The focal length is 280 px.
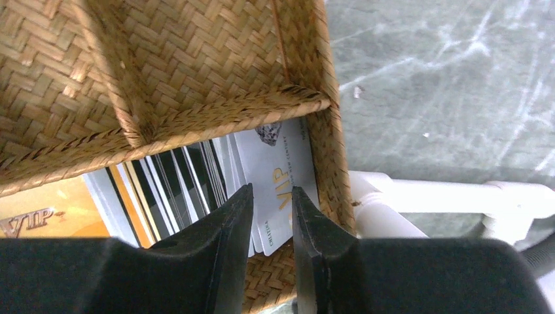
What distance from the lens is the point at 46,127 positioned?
0.147m

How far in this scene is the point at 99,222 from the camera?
6.34 inches

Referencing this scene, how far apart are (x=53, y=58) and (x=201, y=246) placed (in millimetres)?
137

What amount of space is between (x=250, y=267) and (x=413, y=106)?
166 mm

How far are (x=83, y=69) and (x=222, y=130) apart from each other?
89 mm

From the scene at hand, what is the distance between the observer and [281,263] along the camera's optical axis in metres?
0.175

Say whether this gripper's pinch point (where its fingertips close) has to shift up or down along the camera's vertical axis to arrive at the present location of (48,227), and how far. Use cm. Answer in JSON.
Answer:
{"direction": "down", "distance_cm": 2.1}

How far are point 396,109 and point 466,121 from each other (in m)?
0.075

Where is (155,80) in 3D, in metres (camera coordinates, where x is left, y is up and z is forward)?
(0.070, 0.042, 0.156)

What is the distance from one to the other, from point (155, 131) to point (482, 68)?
247mm

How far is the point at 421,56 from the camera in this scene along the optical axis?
0.205 meters

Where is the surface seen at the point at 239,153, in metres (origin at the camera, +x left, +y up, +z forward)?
(0.024, 0.001, 0.156)

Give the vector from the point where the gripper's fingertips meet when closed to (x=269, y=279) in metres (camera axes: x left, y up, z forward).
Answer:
(0.002, -0.054, 0.017)

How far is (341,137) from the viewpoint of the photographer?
134 millimetres

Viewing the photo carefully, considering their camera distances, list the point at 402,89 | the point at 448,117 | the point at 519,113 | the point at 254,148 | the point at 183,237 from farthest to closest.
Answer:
the point at 519,113 → the point at 448,117 → the point at 402,89 → the point at 254,148 → the point at 183,237

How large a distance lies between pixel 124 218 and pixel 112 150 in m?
0.058

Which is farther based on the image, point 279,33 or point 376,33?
point 376,33

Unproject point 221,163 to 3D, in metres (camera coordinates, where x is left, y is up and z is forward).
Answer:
(0.036, -0.004, 0.167)

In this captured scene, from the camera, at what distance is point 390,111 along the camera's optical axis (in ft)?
0.698

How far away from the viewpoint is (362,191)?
0.174m

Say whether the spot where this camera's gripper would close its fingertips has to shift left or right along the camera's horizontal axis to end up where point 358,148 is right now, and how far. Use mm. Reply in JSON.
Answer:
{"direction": "right", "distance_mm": 63}

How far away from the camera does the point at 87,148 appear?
0.134 m

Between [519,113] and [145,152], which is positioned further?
[519,113]

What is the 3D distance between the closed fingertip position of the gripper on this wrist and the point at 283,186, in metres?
0.022

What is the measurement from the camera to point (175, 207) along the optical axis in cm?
16.6

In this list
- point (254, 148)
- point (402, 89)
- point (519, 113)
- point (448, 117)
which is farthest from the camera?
point (519, 113)
